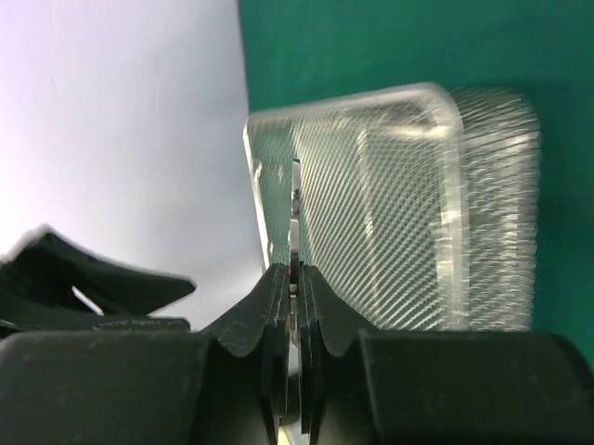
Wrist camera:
How far away does the spot at (564, 111) sit from the point where this was shot in cm? Round it. about 18cm
Estimate depth: the spot at (281, 135). Measure in cm. Round it. about 50cm
Quick check: how far is the spot at (281, 135) from the spot at (21, 164) in cm? Round it. about 40cm
How far is the spot at (503, 16) from where the picture was taken in cm? Round it. about 20cm
